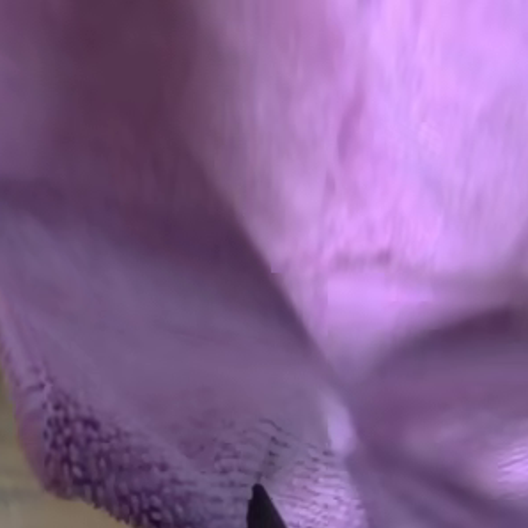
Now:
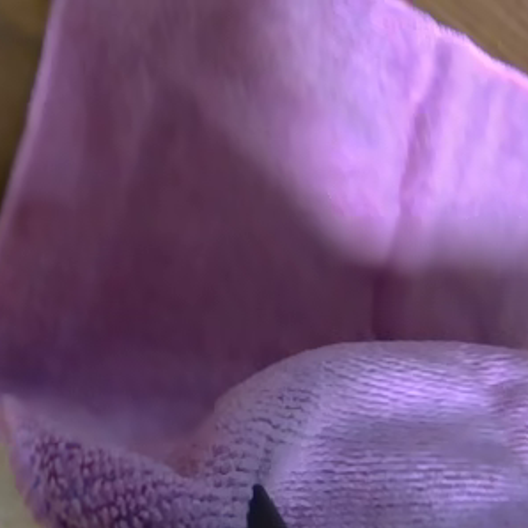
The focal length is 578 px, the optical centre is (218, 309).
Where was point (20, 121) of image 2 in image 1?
out of view
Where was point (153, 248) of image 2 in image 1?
[81, 39]
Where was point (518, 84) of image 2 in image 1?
out of view
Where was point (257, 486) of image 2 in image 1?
on the gripper
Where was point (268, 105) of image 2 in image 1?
out of view
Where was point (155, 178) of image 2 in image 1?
out of view
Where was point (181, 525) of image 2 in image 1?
on the gripper
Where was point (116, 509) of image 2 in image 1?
on the gripper
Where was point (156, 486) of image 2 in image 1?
on the gripper
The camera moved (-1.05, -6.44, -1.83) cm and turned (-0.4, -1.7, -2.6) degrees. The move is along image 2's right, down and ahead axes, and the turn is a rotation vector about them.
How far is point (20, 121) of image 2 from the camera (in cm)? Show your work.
Match in image 1: out of view, so can't triangulate
Estimated depth ≈ 16.8 cm
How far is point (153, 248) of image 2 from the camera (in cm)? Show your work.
Match in image 1: (81, 39)
Lens distortion: small
Without the rotation = (81, 39) rotated by (0.4, 1.7, 2.6) degrees = (111, 30)
Shift in y = 30 - 248 = -218 px
Pixels from centre = 30 - 309 = -279 px
Depth = (focal length × move down - pixels from centre × move ahead) / shift = (578 × (-6.44) - (-279) × (-1.83)) / (-218) = (-3722.32 - 510.57) / (-218) = -4232.89 / (-218) = 19.4 cm
